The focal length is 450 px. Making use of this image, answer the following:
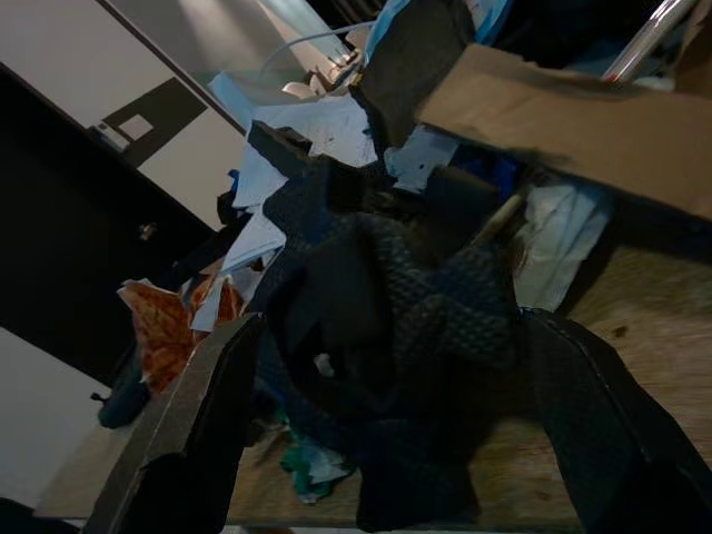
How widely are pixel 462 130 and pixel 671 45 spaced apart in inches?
3.37

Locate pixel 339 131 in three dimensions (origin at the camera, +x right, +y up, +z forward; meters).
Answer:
(-0.012, 0.090, 0.317)

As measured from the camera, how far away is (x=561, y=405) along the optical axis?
89 millimetres

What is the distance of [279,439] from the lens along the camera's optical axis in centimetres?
25.6

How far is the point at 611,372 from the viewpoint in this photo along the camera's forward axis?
3.06 inches

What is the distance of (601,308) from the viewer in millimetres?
162

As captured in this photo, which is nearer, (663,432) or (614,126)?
(663,432)

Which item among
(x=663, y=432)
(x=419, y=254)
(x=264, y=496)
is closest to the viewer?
(x=663, y=432)

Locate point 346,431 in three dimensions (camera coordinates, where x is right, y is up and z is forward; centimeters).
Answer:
(-0.4, -5.9, 15.5)

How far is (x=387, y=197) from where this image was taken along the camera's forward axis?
234 millimetres

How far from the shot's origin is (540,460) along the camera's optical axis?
0.145 metres

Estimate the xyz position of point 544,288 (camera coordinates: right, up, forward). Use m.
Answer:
(0.070, -0.011, 0.168)

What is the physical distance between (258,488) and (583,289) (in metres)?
0.192

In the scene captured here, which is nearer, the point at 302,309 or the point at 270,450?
the point at 302,309

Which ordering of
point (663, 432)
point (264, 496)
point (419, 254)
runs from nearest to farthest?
1. point (663, 432)
2. point (419, 254)
3. point (264, 496)

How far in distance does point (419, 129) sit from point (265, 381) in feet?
0.503

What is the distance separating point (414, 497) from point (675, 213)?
0.123 meters

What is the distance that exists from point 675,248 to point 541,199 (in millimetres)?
48

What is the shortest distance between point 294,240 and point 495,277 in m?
0.083

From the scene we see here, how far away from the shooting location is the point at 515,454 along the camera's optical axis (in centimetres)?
15.2

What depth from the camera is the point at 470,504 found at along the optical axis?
152 mm

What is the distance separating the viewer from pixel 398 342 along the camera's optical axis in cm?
13.4
